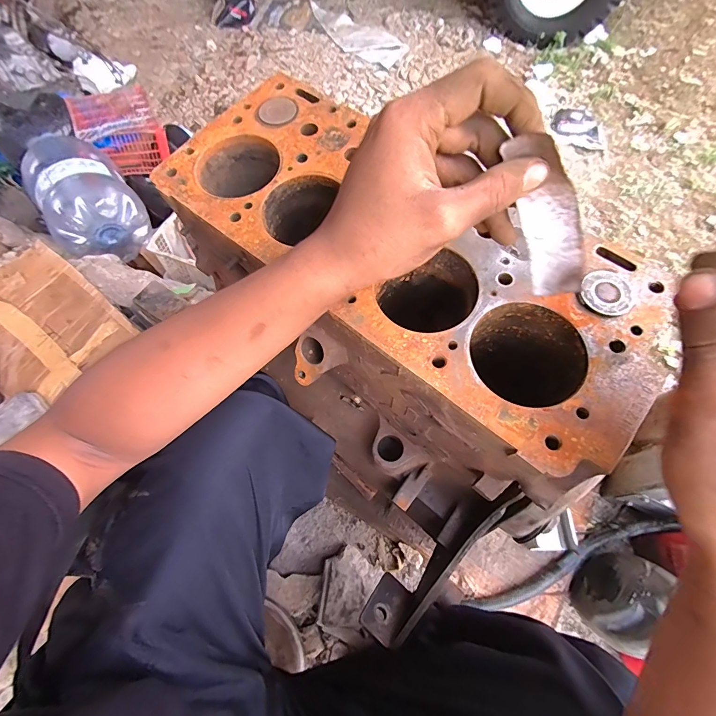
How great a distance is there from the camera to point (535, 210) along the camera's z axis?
214mm

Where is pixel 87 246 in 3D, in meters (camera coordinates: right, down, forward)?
(-0.698, -0.287, 0.925)

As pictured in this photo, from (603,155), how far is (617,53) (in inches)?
27.04

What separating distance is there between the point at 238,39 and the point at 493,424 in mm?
2687

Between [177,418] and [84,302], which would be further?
[84,302]

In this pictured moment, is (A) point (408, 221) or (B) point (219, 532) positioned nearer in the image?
(A) point (408, 221)

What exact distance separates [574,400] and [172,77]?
2.590 metres

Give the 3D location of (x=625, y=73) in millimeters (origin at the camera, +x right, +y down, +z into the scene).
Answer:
(1324, -1406, 1836)

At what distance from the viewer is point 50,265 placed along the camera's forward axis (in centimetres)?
75.2

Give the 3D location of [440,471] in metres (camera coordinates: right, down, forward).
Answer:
(0.104, 0.144, 0.462)

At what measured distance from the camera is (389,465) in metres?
0.447

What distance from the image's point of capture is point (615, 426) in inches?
9.36

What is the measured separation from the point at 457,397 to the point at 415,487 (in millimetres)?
258

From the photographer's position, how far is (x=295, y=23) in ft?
6.769

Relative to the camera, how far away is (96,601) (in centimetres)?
30.0

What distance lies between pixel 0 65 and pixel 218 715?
1.654 meters

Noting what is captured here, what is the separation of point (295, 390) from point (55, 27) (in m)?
1.788

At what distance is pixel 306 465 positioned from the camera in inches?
14.44

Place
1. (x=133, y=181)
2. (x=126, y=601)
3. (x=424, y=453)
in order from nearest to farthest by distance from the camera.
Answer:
(x=126, y=601) < (x=424, y=453) < (x=133, y=181)

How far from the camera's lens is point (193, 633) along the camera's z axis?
0.324 meters

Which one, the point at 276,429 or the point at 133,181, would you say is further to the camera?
the point at 133,181

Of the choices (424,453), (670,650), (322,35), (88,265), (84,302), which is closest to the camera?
(670,650)

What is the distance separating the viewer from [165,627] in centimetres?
30.9
